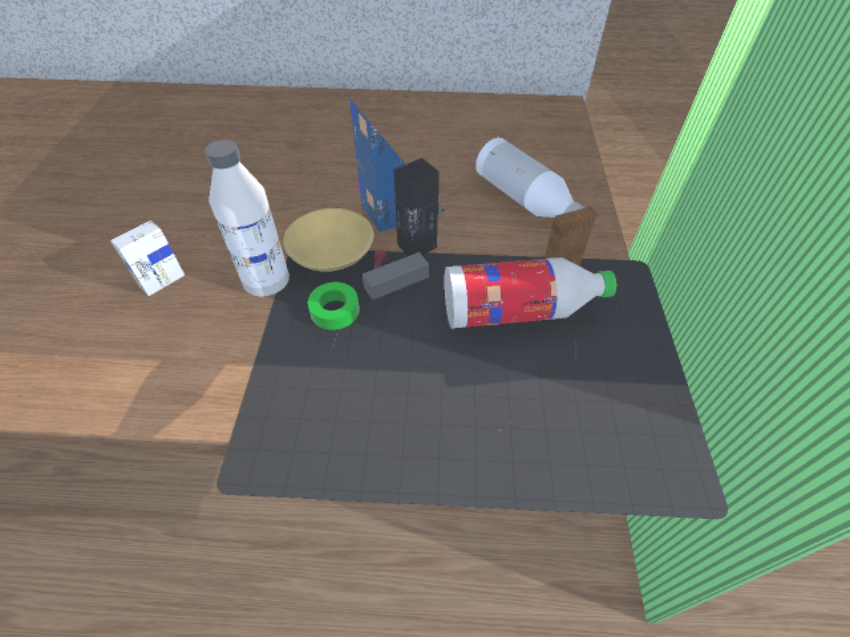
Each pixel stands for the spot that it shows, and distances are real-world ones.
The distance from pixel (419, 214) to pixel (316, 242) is 15 centimetres.
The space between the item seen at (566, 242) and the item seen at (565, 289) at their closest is 2 centimetres.
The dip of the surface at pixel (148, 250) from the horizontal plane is 90 deg.
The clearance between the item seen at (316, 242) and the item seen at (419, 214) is 3 centimetres.
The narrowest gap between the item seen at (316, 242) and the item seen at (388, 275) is 2 centimetres.
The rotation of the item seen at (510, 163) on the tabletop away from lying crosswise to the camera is 53 deg.
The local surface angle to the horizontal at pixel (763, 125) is 90 deg.
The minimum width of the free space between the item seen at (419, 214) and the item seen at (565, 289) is 7 centimetres.
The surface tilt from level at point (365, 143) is 90 deg.
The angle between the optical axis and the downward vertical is 39 deg.
